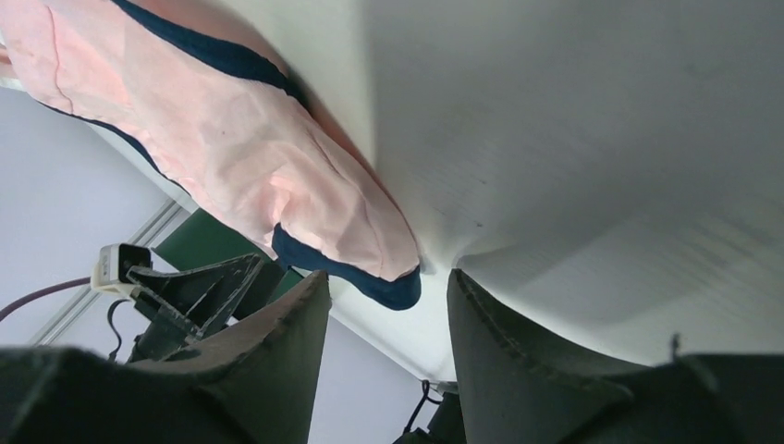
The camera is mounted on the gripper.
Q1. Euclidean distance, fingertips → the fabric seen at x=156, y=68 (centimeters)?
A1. The gap is 10.2 cm.

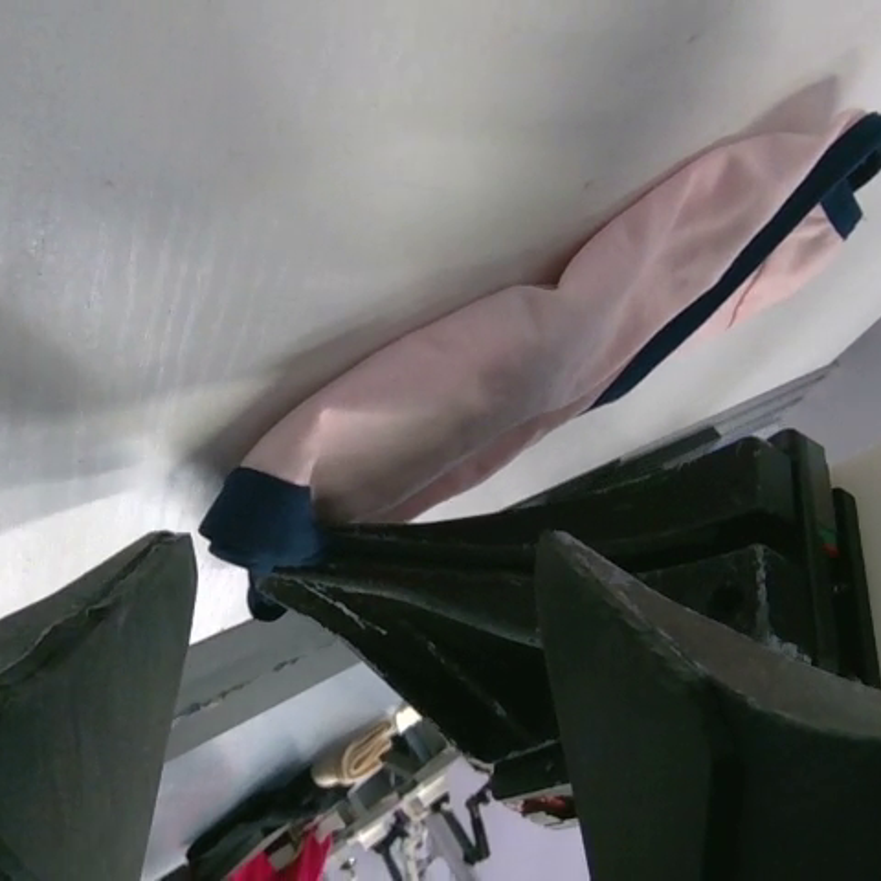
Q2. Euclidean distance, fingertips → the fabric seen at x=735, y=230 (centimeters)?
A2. The gap is 14.1 cm.

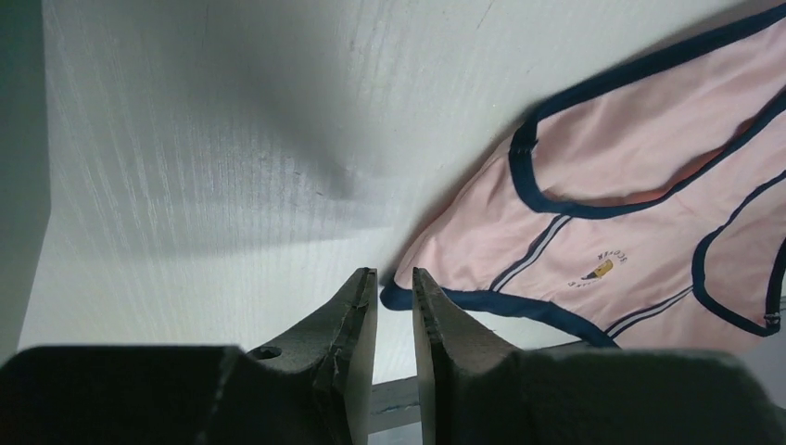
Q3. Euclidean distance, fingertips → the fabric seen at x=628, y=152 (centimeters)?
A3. The gap is 11.8 cm.

